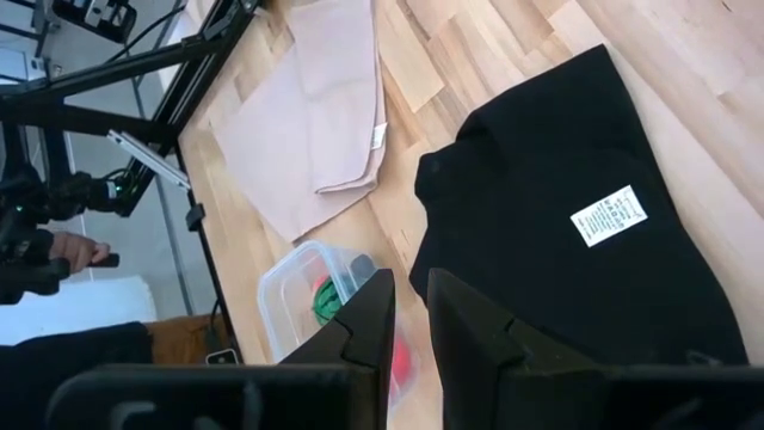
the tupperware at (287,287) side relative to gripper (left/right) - left
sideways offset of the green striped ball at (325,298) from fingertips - 6.5 centimeters left
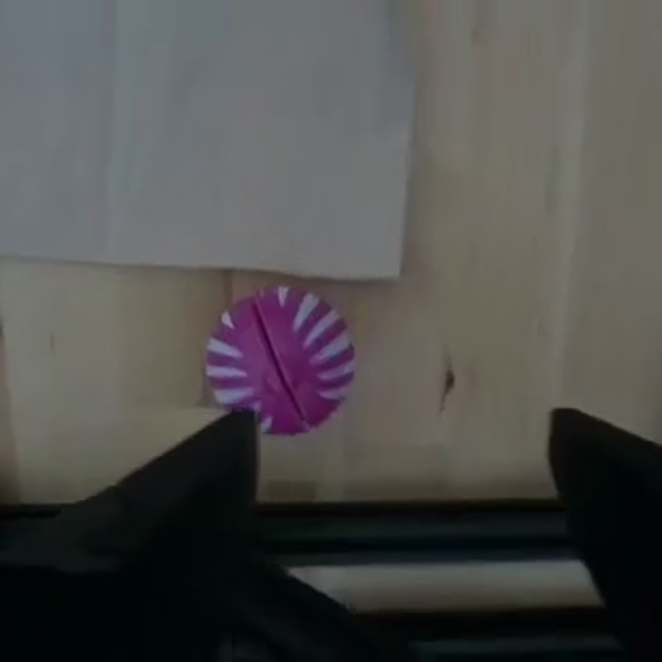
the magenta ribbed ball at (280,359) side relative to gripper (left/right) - left
